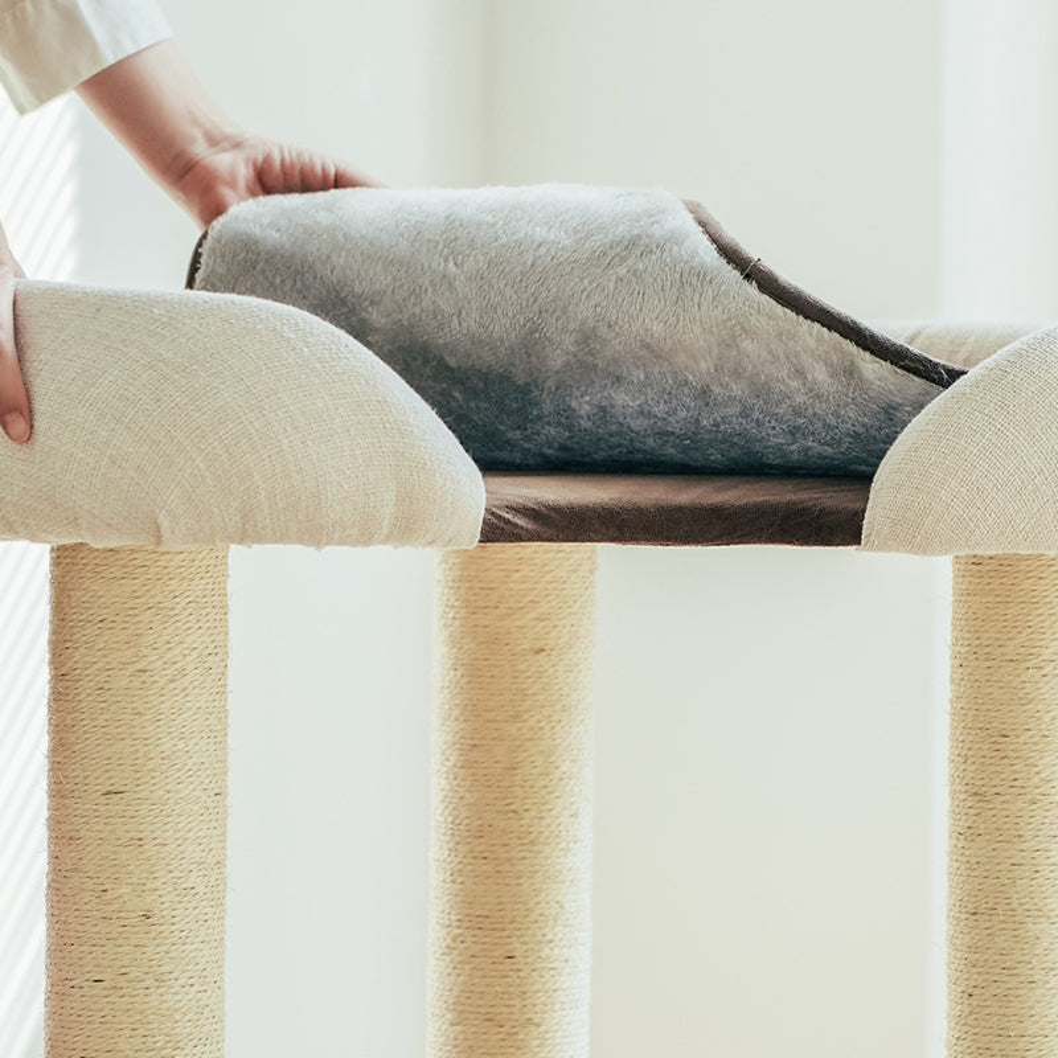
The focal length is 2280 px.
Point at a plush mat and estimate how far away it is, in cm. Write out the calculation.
Position in the image: (581, 328)
Opposite edges: (205, 233), (914, 413)
Apparent span = √((914 − 205)² + (413 − 233)²) = 731 px
Physical span ≈ 38.0 cm
Distance = focal length × physical span ÷ apparent span = 2280 × 38.0 ÷ 731 = 118.5 cm
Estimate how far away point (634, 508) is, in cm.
113.9
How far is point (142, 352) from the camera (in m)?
1.031
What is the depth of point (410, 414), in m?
1.060
